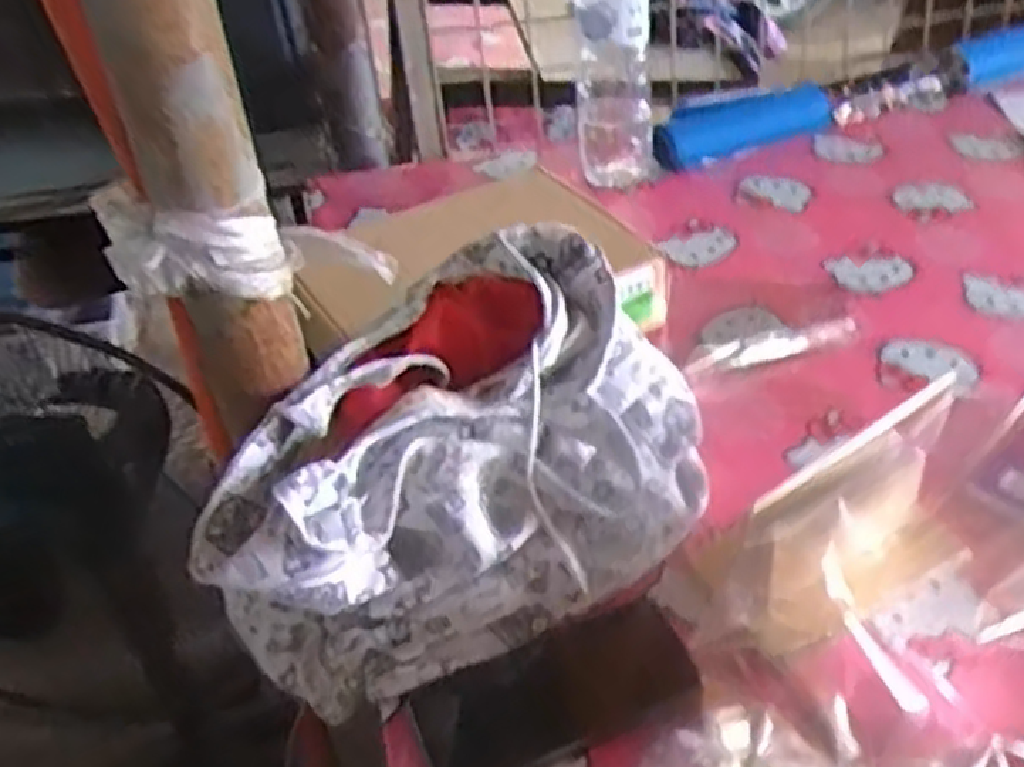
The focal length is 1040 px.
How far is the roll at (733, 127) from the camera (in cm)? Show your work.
Endpoints: (654, 150), (831, 102)
Physical size ≈ 20.4 cm
Size in pixels = √((831 − 654)² + (150 − 102)²) = 183 px
Distance = focal length × physical size / size in pixels = 1040 × 20.4 / 183 = 115.9 cm
